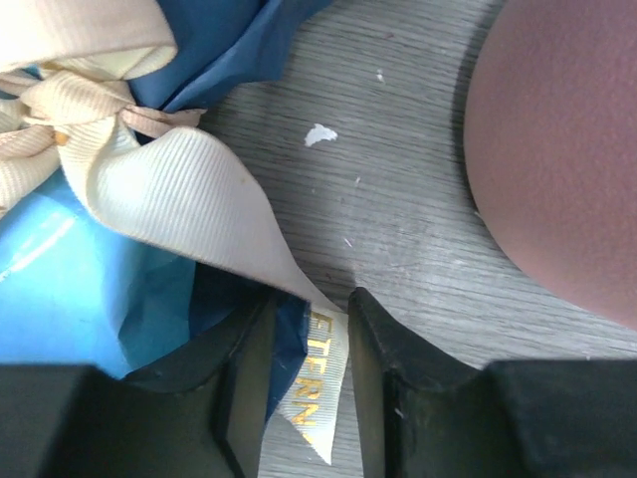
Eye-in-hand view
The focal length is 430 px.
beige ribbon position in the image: x=170, y=189
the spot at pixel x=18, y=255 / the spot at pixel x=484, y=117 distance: 5 in
